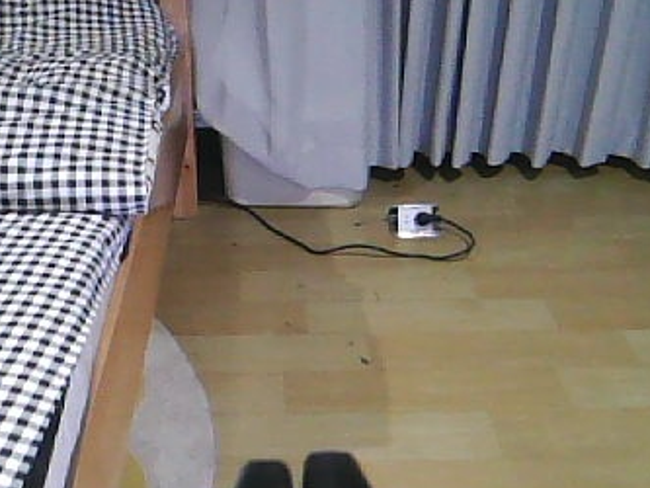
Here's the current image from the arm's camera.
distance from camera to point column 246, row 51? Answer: roughly 220 cm
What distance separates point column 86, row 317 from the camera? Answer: roughly 103 cm
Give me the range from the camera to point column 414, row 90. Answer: roughly 243 cm
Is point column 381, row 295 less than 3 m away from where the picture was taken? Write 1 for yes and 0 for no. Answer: 1
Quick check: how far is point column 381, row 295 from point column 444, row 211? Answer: roughly 45 cm
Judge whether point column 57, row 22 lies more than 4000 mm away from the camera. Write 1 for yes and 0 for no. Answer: 0
